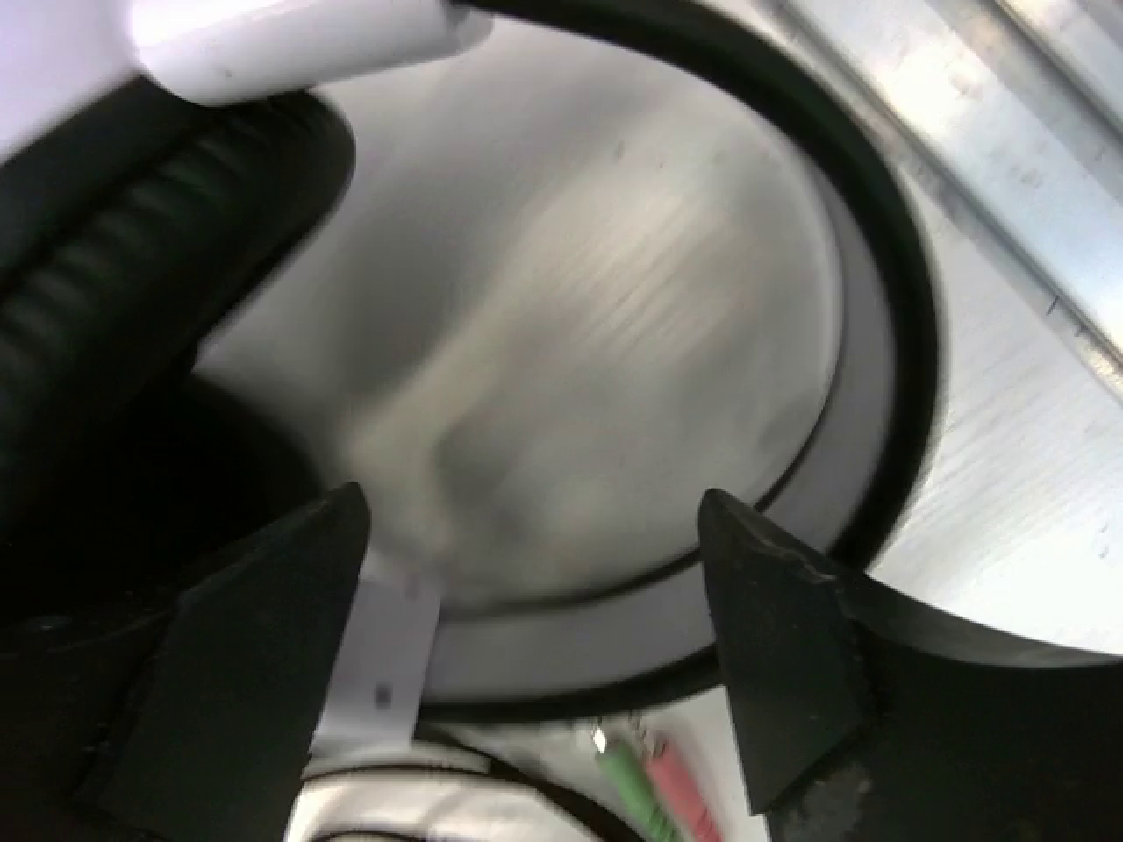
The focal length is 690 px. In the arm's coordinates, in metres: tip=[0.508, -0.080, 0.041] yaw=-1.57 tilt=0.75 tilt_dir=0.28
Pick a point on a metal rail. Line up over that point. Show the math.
Metal rail: pixel (983, 106)
Spot straight below the gripper: (558, 483)
Error right in the picture ≈ 0.088 m
Error up in the picture ≈ 0.084 m
Picture right, in the arm's axes = (cos(yaw), sin(yaw)) = (cos(-1.57), sin(-1.57)) = (0.001, -1.000)
Picture up, in the arm's axes = (-sin(yaw), cos(yaw)) = (1.000, 0.001)
Move = error right × picture right + error up × picture up = 0.088 × (0.001, -1.000) + 0.084 × (1.000, 0.001) = (0.084, -0.088) m
Goal = tip + move = (0.508, -0.080) + (0.084, -0.088) = (0.592, -0.168) m
Length of the move = √(0.084² + (-0.088)²) = 0.122 m
Lined up to begin with (within 0.02 m)? 0.122 ≥ 0.02, so no
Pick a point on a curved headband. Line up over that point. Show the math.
Curved headband: pixel (886, 334)
Spot straight below the gripper: (558, 483)
Error right in the picture ≈ 0.071 m
Error up in the picture ≈ 0.038 m
Picture right, in the arm's axes = (cos(yaw), sin(yaw)) = (cos(-1.57), sin(-1.57)) = (0.001, -1.000)
Picture up, in the arm's axes = (-sin(yaw), cos(yaw)) = (1.000, 0.001)
Move = error right × picture right + error up × picture up = 0.071 × (0.001, -1.000) + 0.038 × (1.000, 0.001) = (0.038, -0.071) m
Goal = tip + move = (0.508, -0.080) + (0.038, -0.071) = (0.546, -0.151) m
Length of the move = √(0.038² + (-0.071)²) = 0.081 m
Lined up to begin with (within 0.02 m)? 0.081 ≥ 0.02, so no
